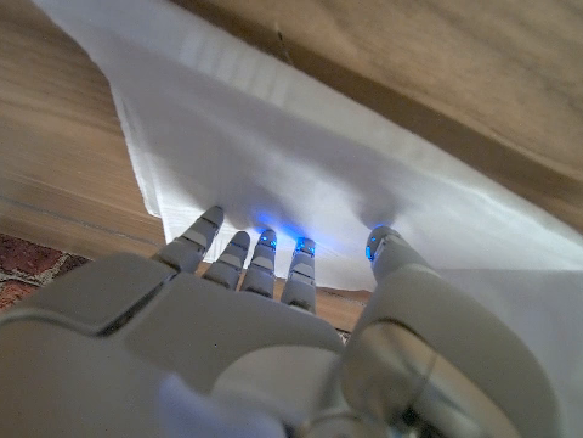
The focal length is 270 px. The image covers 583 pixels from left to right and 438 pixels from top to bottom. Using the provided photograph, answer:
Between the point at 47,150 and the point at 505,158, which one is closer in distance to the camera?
the point at 505,158

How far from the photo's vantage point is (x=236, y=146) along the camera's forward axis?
120 millimetres

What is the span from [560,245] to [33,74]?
0.25 metres

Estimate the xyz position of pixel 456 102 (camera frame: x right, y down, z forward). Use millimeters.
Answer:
(52, -34, 89)

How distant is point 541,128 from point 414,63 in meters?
0.05

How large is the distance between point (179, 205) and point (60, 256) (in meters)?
0.49

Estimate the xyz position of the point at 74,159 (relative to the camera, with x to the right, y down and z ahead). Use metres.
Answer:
(-0.147, -0.037, 0.177)

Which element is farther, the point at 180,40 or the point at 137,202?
the point at 137,202

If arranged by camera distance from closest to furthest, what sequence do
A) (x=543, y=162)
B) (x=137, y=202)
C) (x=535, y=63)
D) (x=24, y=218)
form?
(x=535, y=63)
(x=543, y=162)
(x=137, y=202)
(x=24, y=218)

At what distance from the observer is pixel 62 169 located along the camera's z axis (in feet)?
0.63

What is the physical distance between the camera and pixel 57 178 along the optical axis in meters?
0.21

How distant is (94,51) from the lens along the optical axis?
9.7 centimetres

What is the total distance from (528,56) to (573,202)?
7.5cm

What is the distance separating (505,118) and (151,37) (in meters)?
0.12

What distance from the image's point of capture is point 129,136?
13.4cm

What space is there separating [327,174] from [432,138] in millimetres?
42

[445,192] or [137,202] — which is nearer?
[445,192]

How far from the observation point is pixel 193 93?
0.324ft

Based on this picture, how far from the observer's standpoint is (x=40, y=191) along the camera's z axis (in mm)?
245

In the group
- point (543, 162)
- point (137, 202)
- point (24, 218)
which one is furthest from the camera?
point (24, 218)

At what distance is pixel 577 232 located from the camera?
5.00 inches

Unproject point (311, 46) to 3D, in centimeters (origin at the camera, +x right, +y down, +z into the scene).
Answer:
(0.6, -4.7, 8.2)

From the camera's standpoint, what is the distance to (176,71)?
92 mm
